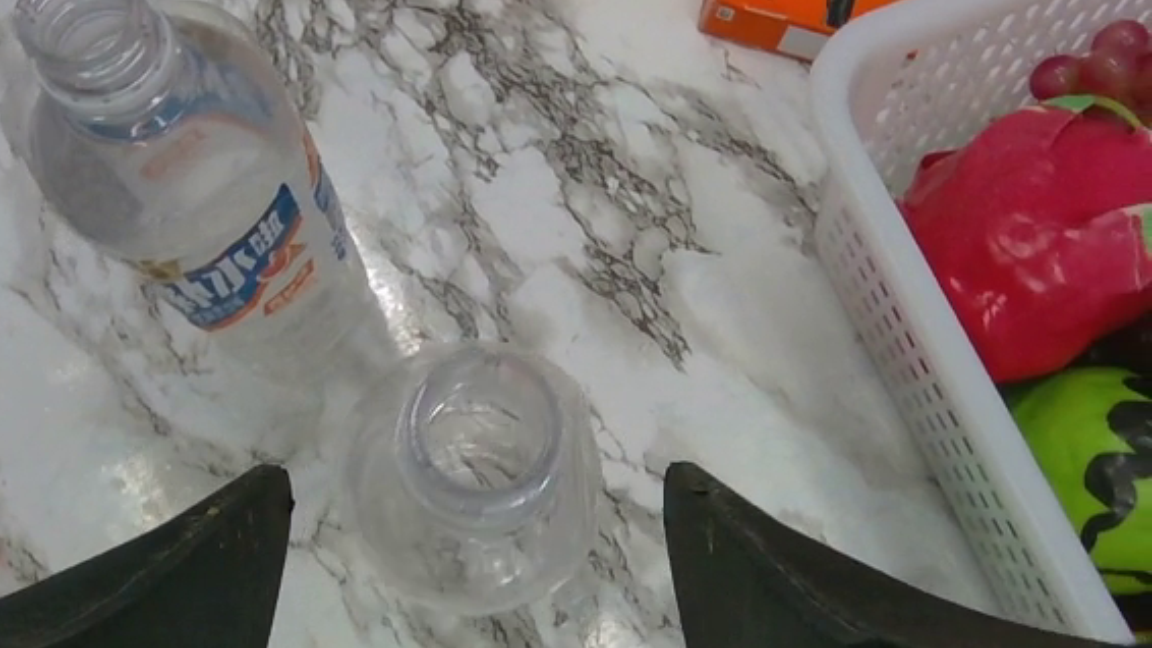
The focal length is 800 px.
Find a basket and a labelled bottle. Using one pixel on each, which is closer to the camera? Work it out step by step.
Basket: at (929, 68), depth ≈ 29.4 cm
Labelled bottle: at (167, 145), depth ≈ 18.7 cm
Comparison: 18.7 < 29.4
Closer: labelled bottle
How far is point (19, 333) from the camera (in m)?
0.347
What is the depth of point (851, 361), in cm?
35.3
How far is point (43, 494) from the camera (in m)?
0.331
